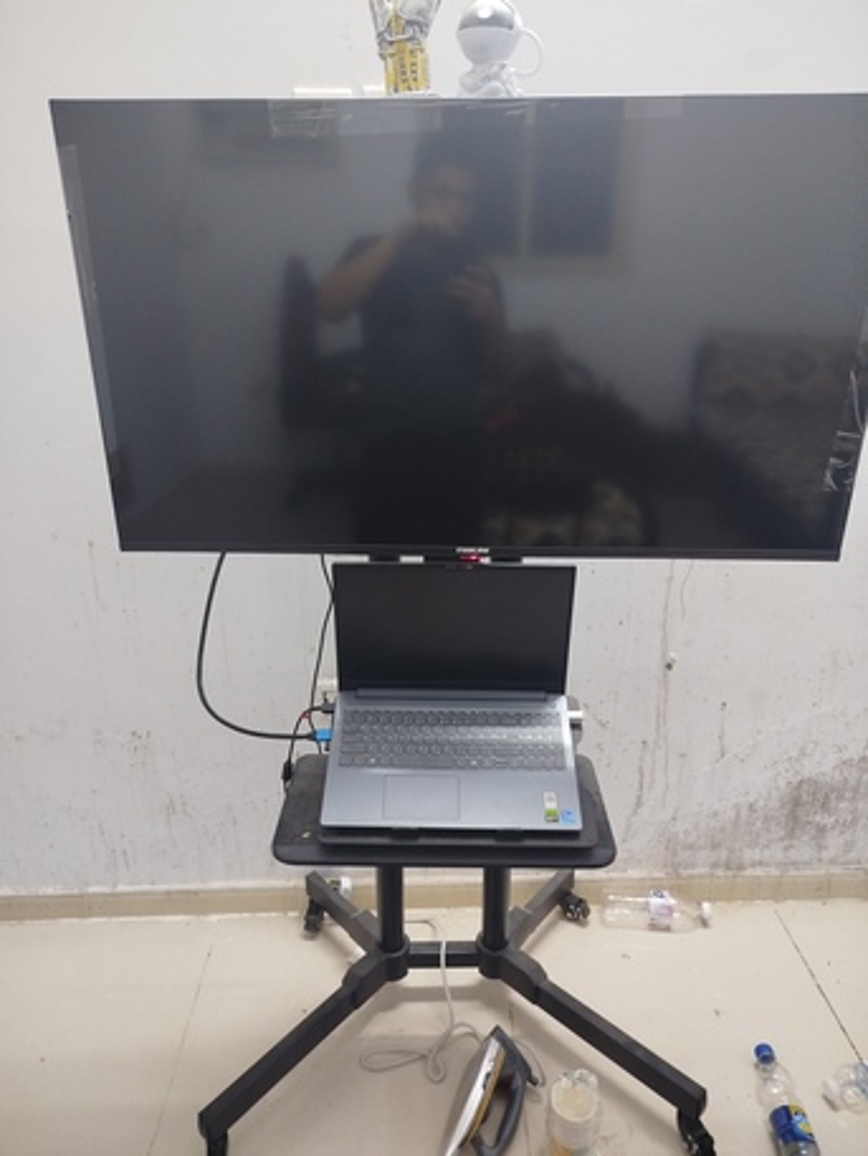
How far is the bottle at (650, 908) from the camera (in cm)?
167.1
